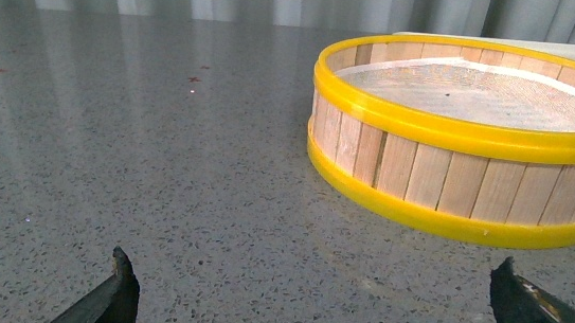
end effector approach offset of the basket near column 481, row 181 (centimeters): 11.0
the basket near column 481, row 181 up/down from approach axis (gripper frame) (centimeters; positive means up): -3.2
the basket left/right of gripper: right
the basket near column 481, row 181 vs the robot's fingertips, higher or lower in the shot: higher
